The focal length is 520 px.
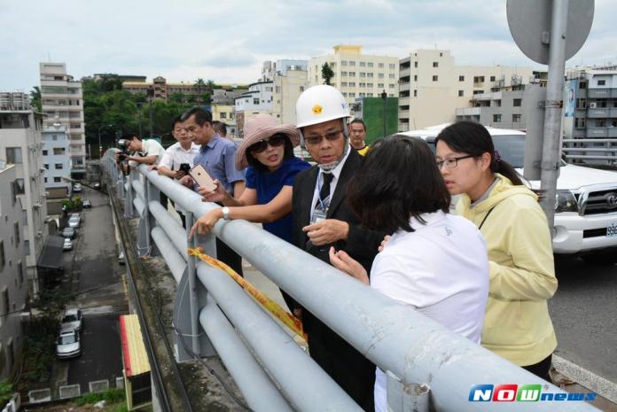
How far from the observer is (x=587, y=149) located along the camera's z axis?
10820mm

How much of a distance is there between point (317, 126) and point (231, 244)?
848 mm

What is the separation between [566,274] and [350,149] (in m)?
4.70

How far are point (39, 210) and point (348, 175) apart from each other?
4327 centimetres

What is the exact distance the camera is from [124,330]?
1061 centimetres

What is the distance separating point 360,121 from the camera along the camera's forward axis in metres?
7.30

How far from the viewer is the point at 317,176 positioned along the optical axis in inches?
106

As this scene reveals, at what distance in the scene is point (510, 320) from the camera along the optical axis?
2.42m

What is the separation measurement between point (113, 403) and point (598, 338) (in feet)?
75.3

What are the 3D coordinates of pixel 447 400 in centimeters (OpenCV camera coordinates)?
(24, 34, 92)

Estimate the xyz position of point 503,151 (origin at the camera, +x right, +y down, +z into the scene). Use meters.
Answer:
(2.59, -0.72, 6.94)

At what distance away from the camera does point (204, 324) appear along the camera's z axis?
2.98 metres

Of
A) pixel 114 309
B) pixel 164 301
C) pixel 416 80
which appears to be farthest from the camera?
pixel 416 80

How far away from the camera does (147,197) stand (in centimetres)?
580

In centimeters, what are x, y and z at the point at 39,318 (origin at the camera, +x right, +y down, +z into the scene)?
(-1545, 646, 3012)

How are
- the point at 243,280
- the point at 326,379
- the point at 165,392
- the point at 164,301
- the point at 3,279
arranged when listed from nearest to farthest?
1. the point at 326,379
2. the point at 243,280
3. the point at 165,392
4. the point at 164,301
5. the point at 3,279

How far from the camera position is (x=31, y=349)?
28.9 meters

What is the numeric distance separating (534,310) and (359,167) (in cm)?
124

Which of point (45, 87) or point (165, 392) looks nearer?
point (165, 392)

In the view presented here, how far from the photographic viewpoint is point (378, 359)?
3.55ft

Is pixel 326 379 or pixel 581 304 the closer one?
pixel 326 379

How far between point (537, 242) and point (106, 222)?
5950 centimetres

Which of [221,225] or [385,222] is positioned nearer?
[385,222]
